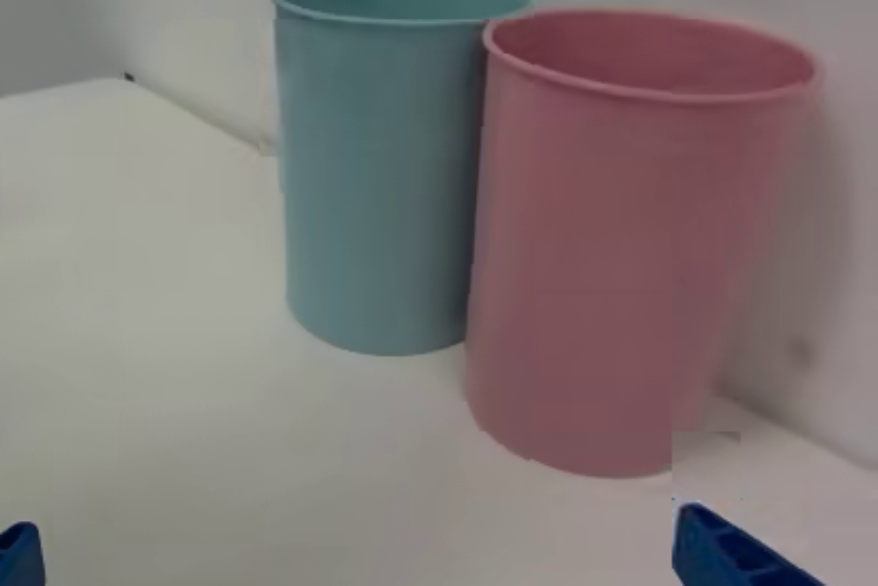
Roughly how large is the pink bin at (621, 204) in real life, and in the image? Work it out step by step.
True size: about 26.4 cm
Opposite edges: (626, 475), (653, 16)
Apparent size = sqrt((653 - 626)^2 + (475 - 16)^2) = 460 px
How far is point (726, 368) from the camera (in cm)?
54.1
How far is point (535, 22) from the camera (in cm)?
47.9
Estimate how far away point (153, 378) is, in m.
0.543
